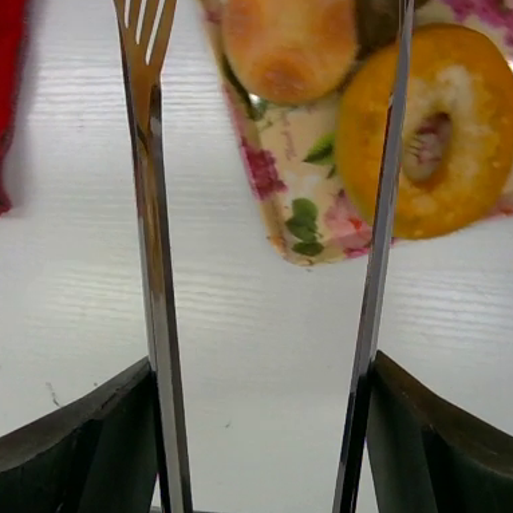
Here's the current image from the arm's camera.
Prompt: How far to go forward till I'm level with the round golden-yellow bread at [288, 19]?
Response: 15.8 cm

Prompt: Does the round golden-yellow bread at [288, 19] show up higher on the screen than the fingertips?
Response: yes

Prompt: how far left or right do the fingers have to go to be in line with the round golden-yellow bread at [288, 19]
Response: 0.8 cm right

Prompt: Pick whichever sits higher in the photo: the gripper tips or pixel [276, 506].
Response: the gripper tips

